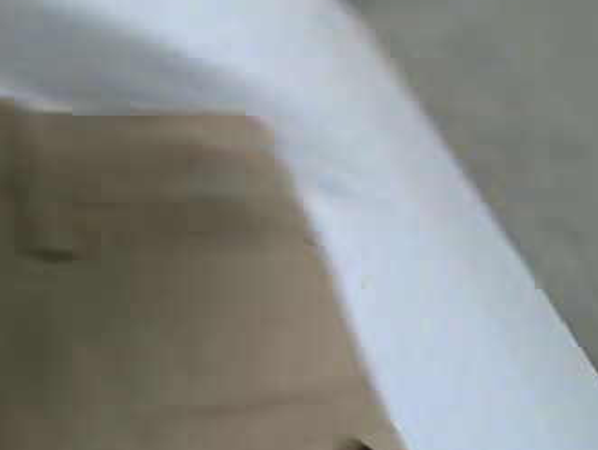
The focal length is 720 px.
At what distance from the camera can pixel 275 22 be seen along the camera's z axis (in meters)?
0.566

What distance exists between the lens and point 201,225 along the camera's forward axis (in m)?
0.334

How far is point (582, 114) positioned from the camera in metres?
0.740

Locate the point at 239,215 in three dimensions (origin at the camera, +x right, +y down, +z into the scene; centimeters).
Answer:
(-3.0, -0.5, 35.7)

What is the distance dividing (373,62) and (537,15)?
20.0 centimetres

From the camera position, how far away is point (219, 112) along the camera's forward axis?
41.1cm

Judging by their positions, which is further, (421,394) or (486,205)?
(486,205)

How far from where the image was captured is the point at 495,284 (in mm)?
613

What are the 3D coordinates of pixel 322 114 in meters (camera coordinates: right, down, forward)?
(0.017, -0.081, 0.530)

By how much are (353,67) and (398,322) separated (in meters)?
0.299

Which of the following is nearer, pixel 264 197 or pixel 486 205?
pixel 264 197

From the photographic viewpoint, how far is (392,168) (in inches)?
23.07

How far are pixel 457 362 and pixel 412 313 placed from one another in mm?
41

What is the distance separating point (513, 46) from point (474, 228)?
9.91 inches

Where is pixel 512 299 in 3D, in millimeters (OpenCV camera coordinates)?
(170, 58, 625)

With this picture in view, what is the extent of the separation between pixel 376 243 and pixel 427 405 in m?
0.112

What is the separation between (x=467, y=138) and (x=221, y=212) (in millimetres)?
520

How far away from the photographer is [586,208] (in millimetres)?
719

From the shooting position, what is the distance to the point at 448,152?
2.506ft

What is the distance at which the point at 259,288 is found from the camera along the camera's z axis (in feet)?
1.100
